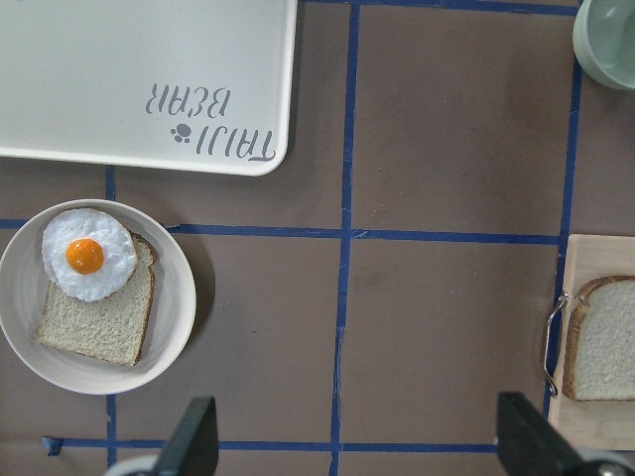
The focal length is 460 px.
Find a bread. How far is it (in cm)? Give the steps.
Pixel: (600, 332)
Endpoints: (598, 279), (598, 400)
Apparent span = 400 - 279 = 121 px
Real span ≈ 13.4 cm
Depth = focal length × real span / apparent span = 460 × 13.4 / 121 = 50.9 cm
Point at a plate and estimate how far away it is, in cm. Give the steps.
Pixel: (73, 372)
Endpoints: (97, 199), (97, 394)
Apparent span = 394 - 199 = 195 px
Real span ≈ 19.7 cm
Depth = focal length × real span / apparent span = 460 × 19.7 / 195 = 46.5 cm
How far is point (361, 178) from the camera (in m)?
0.481
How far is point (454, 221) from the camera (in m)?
0.489
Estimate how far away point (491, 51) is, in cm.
47.2
